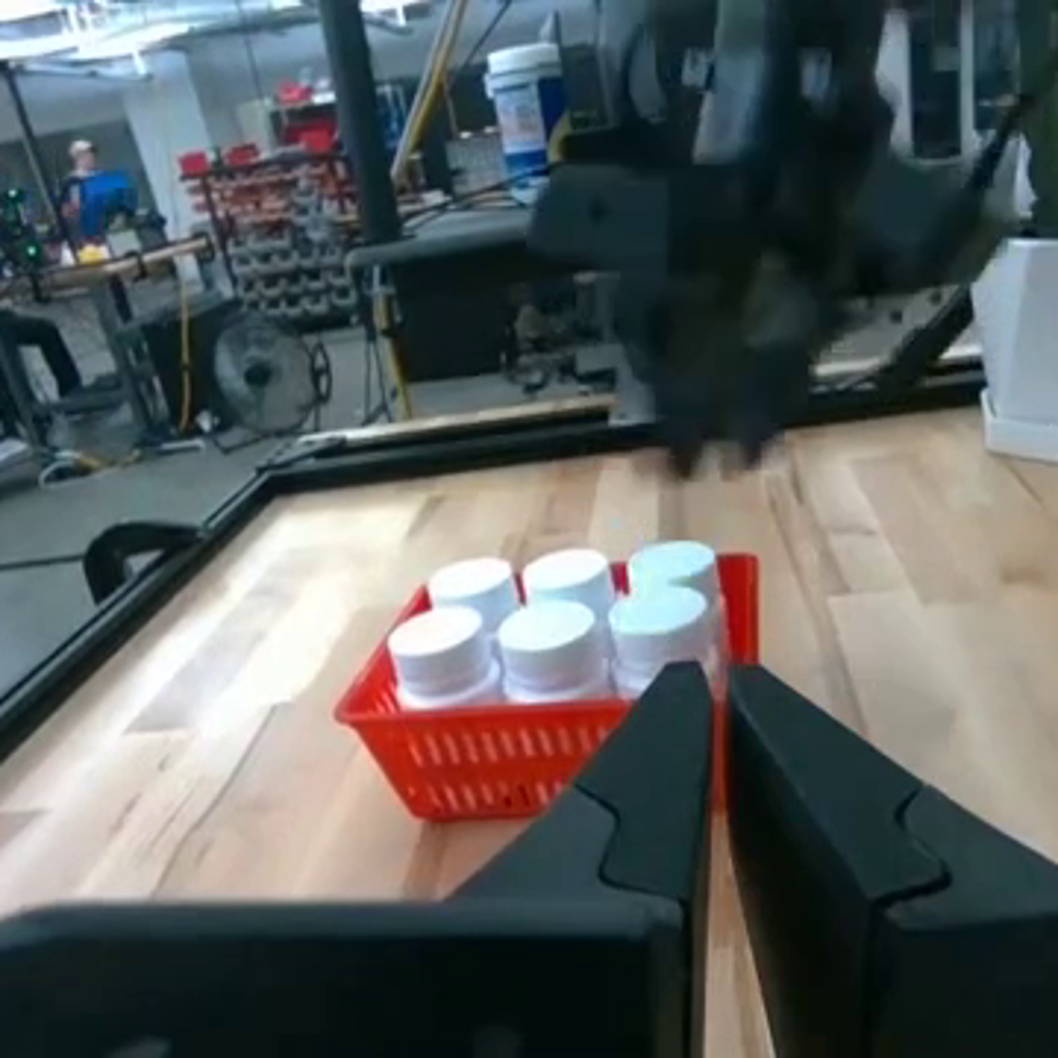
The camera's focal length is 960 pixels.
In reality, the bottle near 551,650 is 1.3 inches wide.
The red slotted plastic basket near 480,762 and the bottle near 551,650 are 1.9 inches apart.
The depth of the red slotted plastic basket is 13.1 inches.
